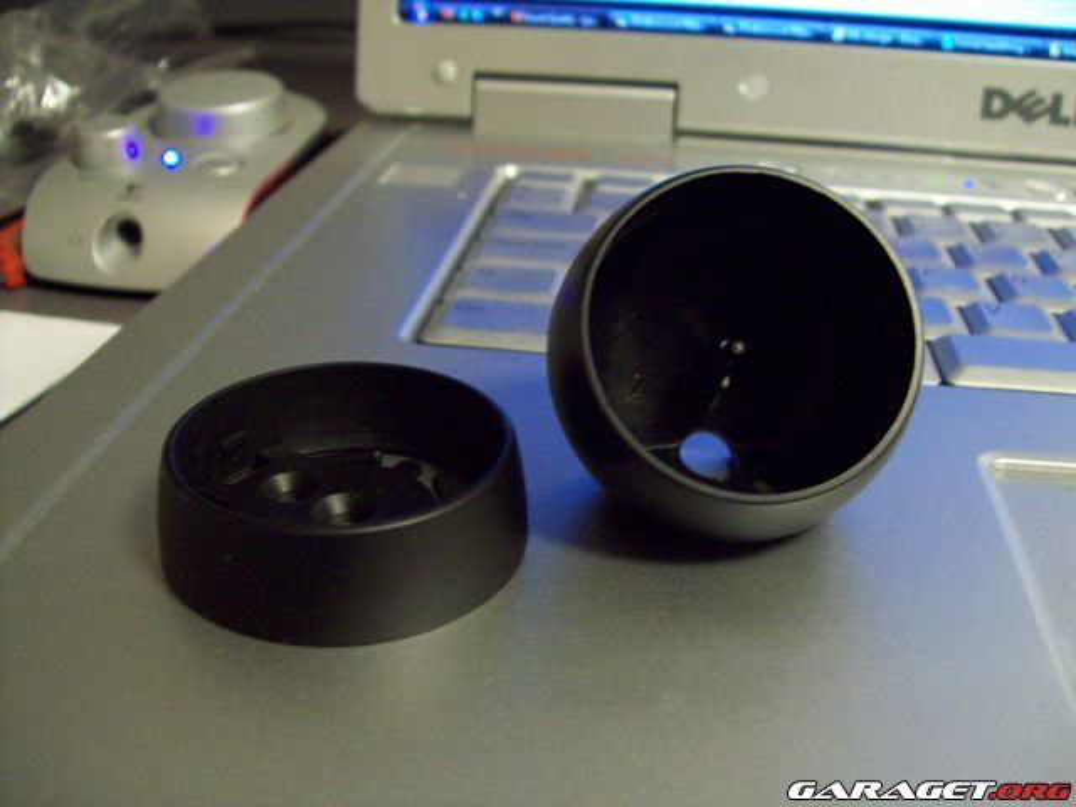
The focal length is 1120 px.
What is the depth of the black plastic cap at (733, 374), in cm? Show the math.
Edges: (545, 354), (924, 354)
Physical size ≈ 5.4 cm
Size in the image = 924 - 545 = 379 px
Depth = focal length * physical size / size in the image = 1120 * 5.4 / 379 = 16.0 cm
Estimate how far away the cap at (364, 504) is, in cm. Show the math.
Edges: (157, 504), (527, 504)
Physical size ≈ 5.1 cm
Size in the image = 527 - 157 = 370 px
Depth = focal length * physical size / size in the image = 1120 * 5.1 / 370 = 15.4 cm
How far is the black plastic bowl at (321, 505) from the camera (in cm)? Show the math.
Edges: (156, 503), (526, 503)
Physical size ≈ 5.1 cm
Size in the image = 526 - 156 = 370 px
Depth = focal length * physical size / size in the image = 1120 * 5.1 / 370 = 15.4 cm
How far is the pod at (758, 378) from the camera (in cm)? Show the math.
Edges: (545, 354), (925, 354)
Physical size ≈ 5.4 cm
Size in the image = 925 - 545 = 380 px
Depth = focal length * physical size / size in the image = 1120 * 5.4 / 380 = 15.9 cm
